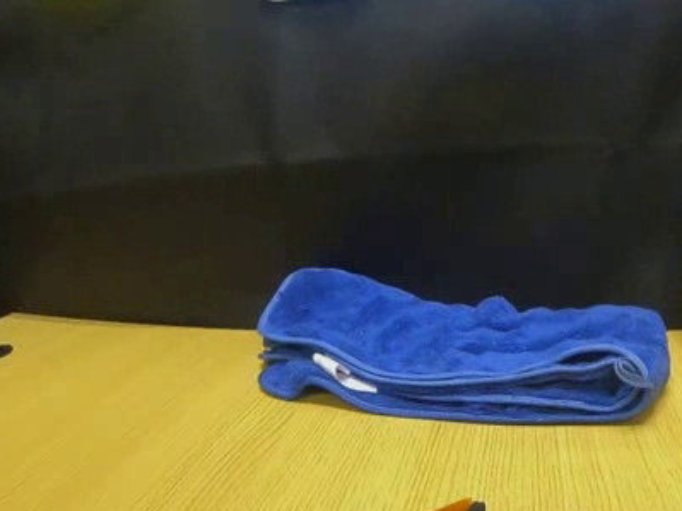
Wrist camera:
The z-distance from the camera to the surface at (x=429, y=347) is 0.406 metres.
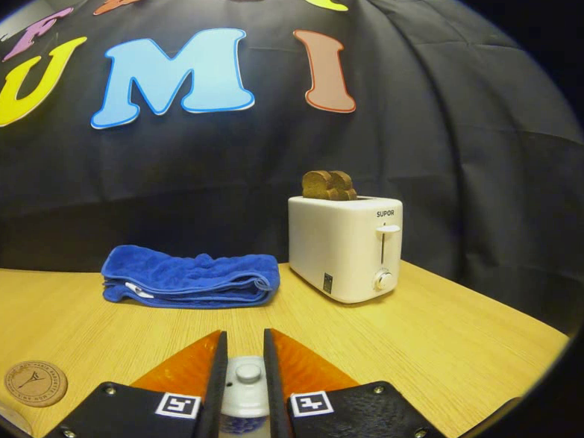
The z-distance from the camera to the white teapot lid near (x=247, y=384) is 0.082 metres.
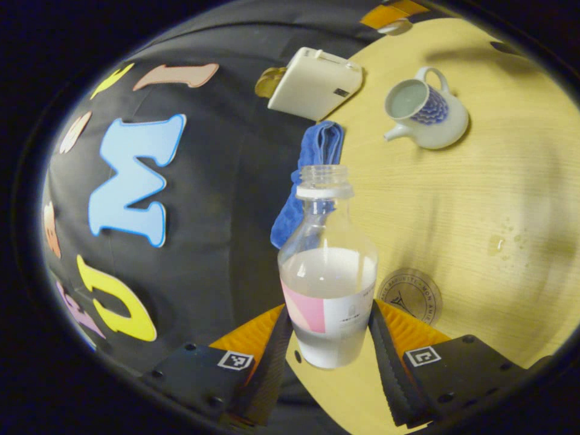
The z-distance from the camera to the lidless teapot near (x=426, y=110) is 0.109 metres.
